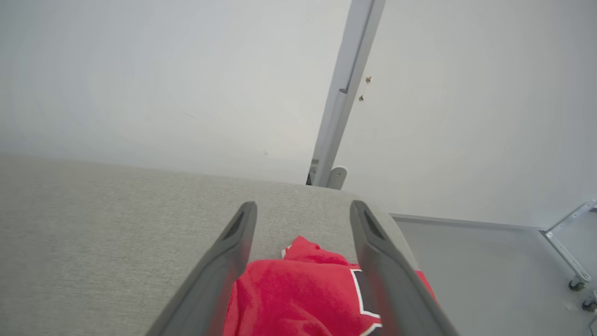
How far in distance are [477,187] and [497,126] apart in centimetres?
22.0

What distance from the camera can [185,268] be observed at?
0.237 m

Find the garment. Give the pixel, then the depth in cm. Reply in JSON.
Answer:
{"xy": [289, 289], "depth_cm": 20.0}

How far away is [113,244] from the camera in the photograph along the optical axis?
0.241 metres

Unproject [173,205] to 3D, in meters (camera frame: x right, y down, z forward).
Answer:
(-0.164, 0.050, 0.300)

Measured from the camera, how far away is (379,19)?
1.310ft

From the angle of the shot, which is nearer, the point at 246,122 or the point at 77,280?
the point at 77,280

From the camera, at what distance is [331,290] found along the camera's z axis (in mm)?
206

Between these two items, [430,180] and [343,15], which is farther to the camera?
[430,180]

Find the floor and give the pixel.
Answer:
(467, 261)

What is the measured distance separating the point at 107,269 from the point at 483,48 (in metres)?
0.715

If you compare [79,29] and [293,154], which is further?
[293,154]

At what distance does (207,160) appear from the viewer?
0.482m

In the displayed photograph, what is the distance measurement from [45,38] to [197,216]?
346mm

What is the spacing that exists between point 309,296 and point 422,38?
490 mm

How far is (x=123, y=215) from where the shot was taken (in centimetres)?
27.2

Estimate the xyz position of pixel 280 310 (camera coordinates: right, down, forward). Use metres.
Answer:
(-0.015, 0.118, 0.188)

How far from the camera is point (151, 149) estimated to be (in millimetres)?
448

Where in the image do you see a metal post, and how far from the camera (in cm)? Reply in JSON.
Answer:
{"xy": [343, 93], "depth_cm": 46.4}

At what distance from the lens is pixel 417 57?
1.475ft
